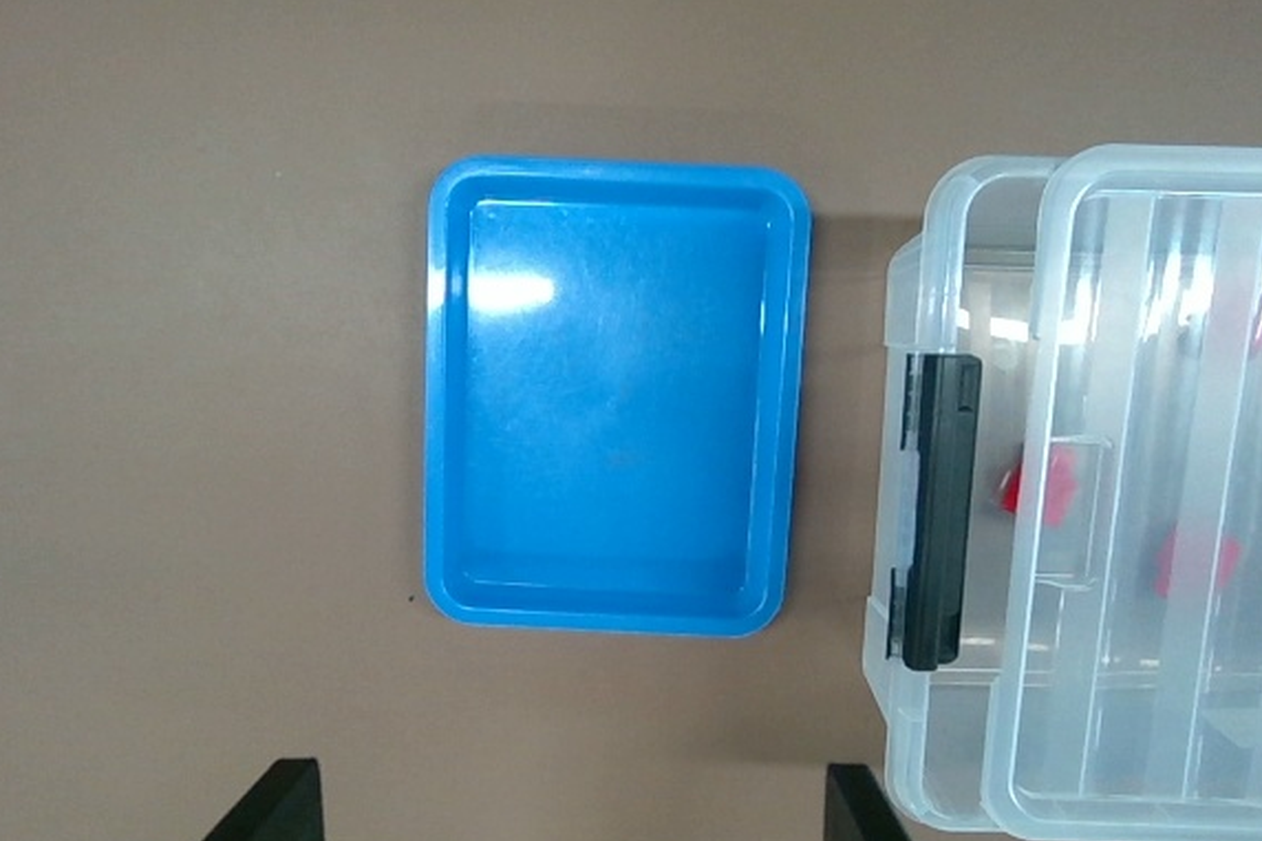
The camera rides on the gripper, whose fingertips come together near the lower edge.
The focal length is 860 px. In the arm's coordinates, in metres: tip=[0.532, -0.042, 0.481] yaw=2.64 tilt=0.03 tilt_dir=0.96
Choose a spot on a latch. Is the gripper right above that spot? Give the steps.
Latch: at (934, 511)
Where the gripper would land: (616, 498)
Offset right in the picture ≈ 0.178 m
Offset up in the picture ≈ 0.011 m
Picture right, in the arm's axes = (cos(yaw), sin(yaw)) = (cos(2.64), sin(2.64)) = (-0.877, 0.481)
Picture up, in the arm's axes = (-sin(yaw), cos(yaw)) = (-0.481, -0.877)
Move = offset right × picture right + offset up × picture up = 0.178 × (-0.877, 0.481) + 0.011 × (-0.481, -0.877) = (-0.161, 0.076) m
Target = tip + move = (0.532, -0.042) + (-0.161, 0.076) = (0.371, 0.034) m
Length of the move = √((-0.161)² + 0.076²) = 0.178 m
Lined up (within 0.02 m)? 0.178 ≥ 0.02, so no
